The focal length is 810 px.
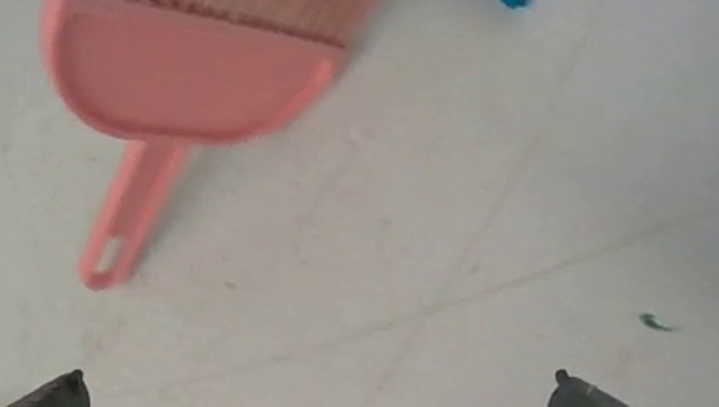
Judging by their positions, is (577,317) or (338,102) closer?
(577,317)

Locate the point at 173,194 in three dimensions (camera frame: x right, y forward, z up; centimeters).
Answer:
(-8.0, 34.8, 0.4)

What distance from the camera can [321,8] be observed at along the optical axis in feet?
0.989

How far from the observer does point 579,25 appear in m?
0.305

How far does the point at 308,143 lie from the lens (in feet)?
1.086

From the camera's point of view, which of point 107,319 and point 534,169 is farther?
point 107,319

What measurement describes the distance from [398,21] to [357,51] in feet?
0.065

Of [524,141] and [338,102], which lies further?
[338,102]

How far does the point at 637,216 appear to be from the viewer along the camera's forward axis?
0.928ft

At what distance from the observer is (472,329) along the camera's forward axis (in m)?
0.293

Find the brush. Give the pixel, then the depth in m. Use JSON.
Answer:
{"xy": [190, 27], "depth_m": 0.269}

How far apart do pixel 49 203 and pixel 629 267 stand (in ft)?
0.829

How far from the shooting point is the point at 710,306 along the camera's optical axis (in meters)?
0.268

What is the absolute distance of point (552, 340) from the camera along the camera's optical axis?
28.2 centimetres

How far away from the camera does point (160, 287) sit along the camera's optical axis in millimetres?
341

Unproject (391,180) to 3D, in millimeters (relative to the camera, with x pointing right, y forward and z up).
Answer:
(12, 316, 8)

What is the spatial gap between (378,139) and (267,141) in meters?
0.048

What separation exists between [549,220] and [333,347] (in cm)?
9.3
